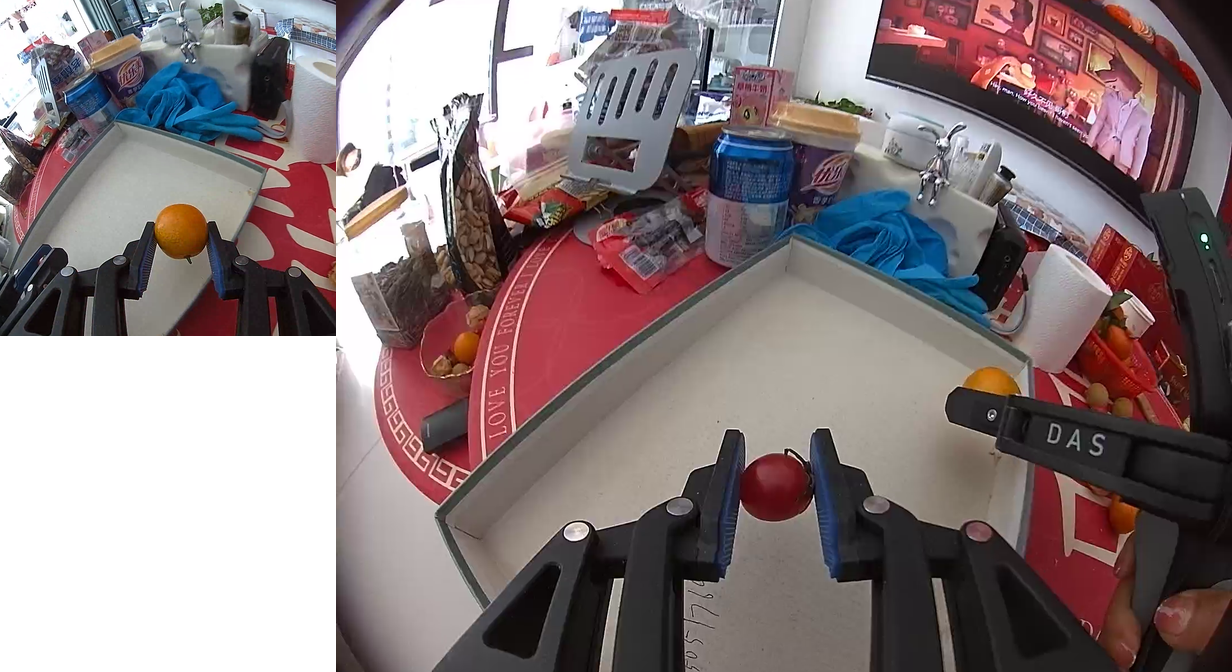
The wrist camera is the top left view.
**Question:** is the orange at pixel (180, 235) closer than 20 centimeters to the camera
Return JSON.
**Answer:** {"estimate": true}

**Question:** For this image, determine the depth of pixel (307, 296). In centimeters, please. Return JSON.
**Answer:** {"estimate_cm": 4.1}

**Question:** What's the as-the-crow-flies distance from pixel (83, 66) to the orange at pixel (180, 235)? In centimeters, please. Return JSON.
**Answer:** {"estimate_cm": 43.9}

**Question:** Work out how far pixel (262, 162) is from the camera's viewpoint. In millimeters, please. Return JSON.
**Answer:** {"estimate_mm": 170}

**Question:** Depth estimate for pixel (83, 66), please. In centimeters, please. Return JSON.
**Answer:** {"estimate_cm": 34.6}

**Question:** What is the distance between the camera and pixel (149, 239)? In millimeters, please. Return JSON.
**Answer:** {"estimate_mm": 94}

